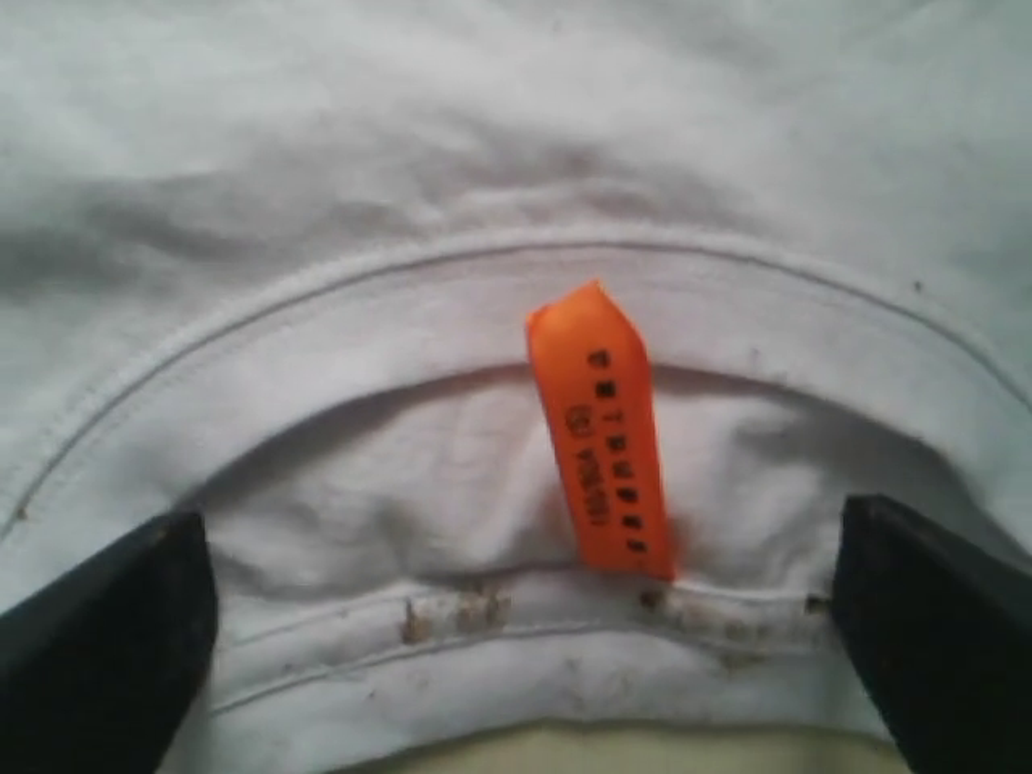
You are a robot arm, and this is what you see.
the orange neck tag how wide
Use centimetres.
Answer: about 1.4 centimeters
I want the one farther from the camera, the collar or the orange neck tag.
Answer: the collar
